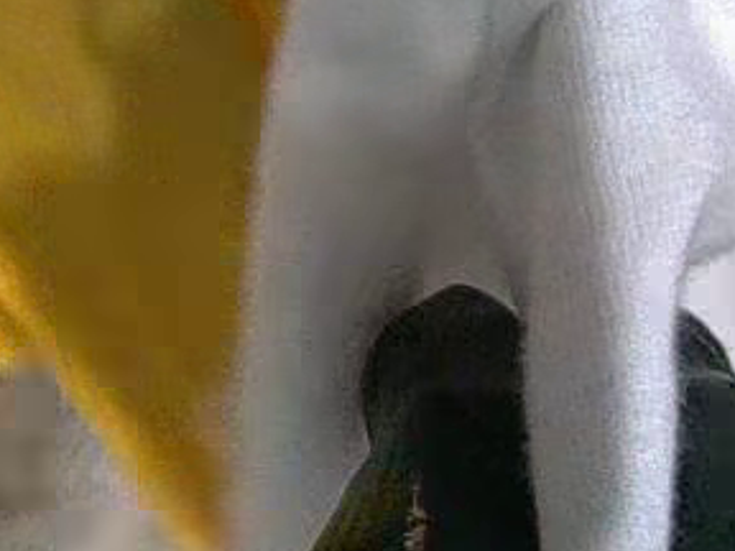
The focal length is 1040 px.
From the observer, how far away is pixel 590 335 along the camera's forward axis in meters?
0.061

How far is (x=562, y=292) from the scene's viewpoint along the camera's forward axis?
62mm

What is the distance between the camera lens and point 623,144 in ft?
0.201

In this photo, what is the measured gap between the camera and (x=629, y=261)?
61 millimetres

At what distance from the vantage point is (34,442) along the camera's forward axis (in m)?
0.968

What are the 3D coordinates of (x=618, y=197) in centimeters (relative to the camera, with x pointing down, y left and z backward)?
(-0.5, -1.5, -6.1)

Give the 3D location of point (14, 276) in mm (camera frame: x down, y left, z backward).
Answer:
(1, 175, -538)

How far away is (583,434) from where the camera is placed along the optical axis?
0.199 ft

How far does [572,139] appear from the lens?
0.205 feet

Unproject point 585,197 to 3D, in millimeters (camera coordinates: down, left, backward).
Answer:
(-5, -13, -61)

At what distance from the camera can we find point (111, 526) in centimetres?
90.7

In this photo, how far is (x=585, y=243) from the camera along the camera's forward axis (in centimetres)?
6.1
